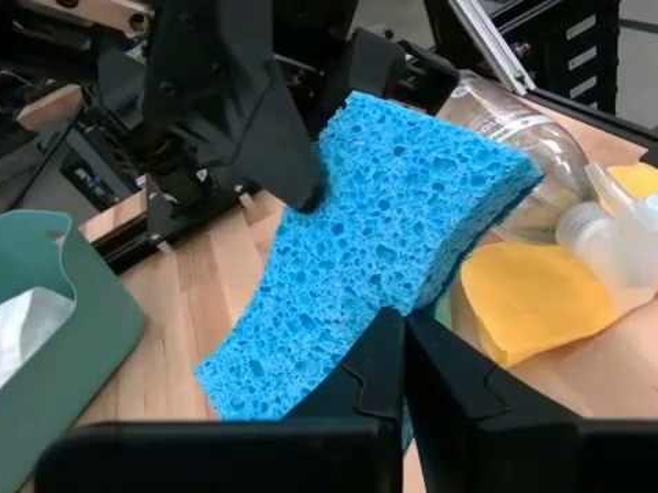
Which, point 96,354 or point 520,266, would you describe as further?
point 96,354

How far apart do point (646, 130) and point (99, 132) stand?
49.2 centimetres

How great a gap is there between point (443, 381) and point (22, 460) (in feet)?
1.314

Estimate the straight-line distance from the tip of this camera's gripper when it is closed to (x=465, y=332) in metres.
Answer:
0.195

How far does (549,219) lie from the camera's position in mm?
272

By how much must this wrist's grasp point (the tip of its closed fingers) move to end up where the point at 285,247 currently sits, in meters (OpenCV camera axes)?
(-0.032, -0.020, 0.029)

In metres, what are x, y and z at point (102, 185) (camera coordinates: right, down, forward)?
(-1.111, -0.300, 2.277)

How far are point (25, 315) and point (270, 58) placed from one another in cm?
39.0

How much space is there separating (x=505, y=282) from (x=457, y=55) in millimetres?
349

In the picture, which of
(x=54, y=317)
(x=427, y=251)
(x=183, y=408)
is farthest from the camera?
(x=54, y=317)

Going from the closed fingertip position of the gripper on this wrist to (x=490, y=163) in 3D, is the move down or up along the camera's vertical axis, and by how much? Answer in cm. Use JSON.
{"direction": "up", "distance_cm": 3.9}

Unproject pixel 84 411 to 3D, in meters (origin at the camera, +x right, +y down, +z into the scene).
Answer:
(-0.207, 0.140, 0.391)

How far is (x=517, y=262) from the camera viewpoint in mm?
296

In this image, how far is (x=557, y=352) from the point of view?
0.252 metres

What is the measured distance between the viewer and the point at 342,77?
0.173 meters

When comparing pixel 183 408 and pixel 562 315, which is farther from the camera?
pixel 183 408

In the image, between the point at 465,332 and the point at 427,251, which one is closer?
the point at 427,251

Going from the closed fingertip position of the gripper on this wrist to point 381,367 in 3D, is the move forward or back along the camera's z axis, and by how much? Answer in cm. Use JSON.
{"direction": "back", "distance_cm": 3.6}

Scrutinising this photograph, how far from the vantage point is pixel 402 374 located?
71 mm

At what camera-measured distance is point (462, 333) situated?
288 millimetres

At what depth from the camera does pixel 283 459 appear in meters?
0.035

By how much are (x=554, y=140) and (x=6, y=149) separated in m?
4.663

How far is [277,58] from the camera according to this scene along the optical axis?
180 millimetres

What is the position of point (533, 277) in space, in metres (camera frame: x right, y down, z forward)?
(0.136, 0.020, 0.285)

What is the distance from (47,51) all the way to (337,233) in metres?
0.125

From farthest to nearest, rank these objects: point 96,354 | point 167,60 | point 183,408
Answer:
1. point 96,354
2. point 183,408
3. point 167,60

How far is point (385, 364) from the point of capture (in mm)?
73
